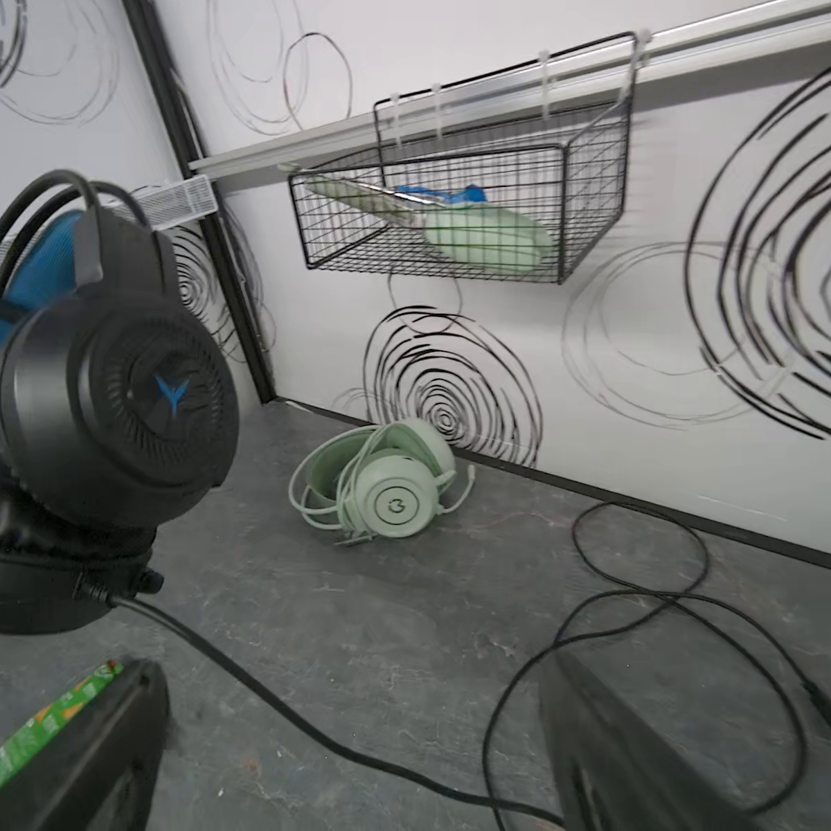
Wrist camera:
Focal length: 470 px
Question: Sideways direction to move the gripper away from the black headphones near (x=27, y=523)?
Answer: Right

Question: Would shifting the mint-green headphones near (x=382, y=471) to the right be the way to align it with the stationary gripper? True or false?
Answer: False

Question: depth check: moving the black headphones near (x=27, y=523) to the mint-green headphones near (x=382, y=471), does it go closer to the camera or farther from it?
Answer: Farther

